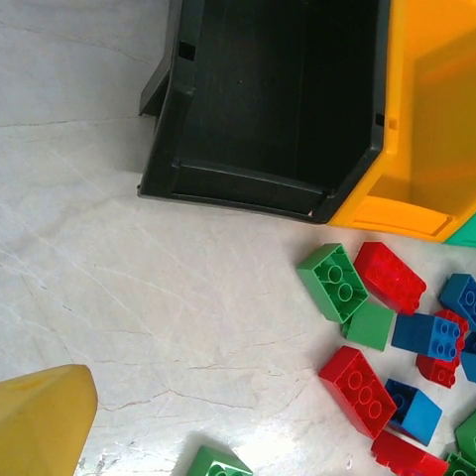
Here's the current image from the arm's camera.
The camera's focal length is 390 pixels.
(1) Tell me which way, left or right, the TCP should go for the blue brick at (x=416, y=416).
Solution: Right, that's it.
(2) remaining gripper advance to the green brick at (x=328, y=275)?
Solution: About 16.5 cm.
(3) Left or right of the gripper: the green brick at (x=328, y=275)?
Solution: Looks like right.
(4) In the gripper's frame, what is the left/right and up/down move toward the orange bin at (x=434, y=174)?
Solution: Move 12.5 cm right and 2.2 cm down.
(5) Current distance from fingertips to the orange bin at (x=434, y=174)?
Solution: That's about 28.1 cm.
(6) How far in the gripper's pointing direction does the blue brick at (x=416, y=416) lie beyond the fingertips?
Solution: About 14.1 cm along the axis.
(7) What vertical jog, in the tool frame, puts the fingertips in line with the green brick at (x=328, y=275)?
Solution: It's 6.9 cm down.
